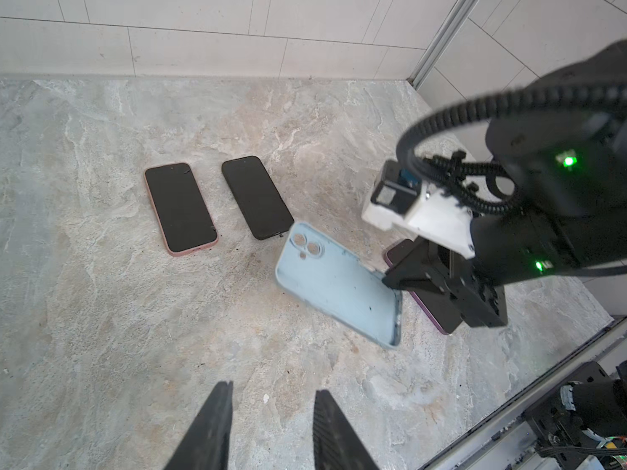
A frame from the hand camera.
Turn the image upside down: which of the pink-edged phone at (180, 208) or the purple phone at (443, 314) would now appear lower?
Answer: The pink-edged phone.
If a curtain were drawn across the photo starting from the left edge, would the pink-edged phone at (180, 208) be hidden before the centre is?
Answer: Yes.
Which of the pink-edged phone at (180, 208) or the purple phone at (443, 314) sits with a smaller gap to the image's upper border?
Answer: The pink-edged phone.
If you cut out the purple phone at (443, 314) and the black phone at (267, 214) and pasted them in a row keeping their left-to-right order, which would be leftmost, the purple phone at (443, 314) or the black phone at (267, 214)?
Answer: The black phone.
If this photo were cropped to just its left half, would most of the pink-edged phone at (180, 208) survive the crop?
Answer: Yes.
